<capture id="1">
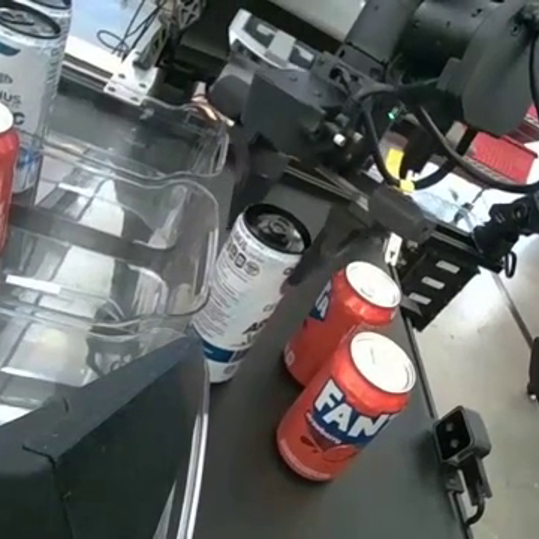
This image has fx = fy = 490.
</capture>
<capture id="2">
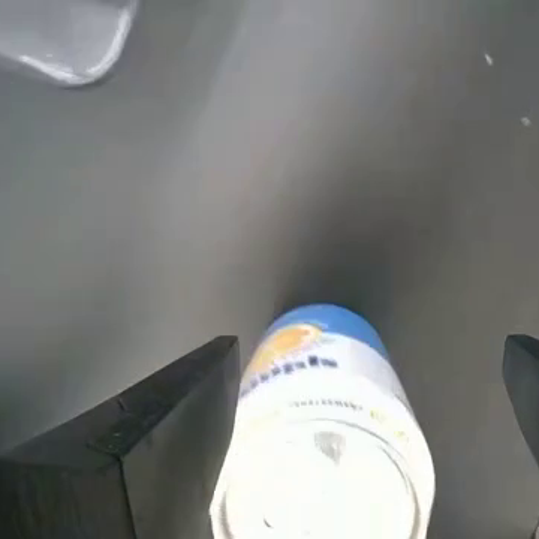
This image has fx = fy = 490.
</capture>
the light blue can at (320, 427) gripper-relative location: Left by 1 centimetre, down by 2 centimetres, forward by 1 centimetre.
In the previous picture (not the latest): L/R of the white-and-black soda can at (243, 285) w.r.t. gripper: Left.
